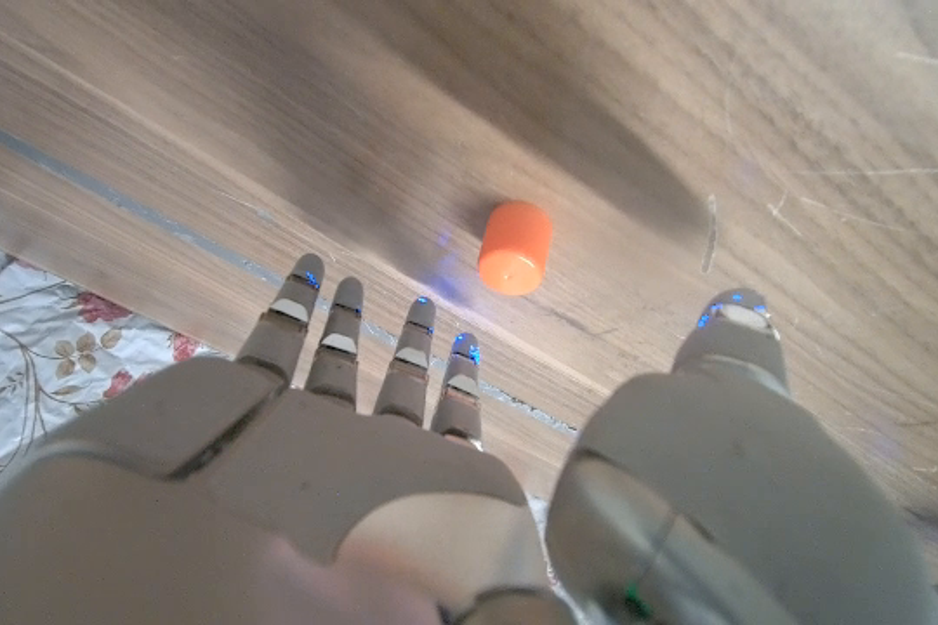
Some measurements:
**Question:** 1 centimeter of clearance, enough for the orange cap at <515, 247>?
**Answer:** no

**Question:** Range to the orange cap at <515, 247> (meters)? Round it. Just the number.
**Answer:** 0.14

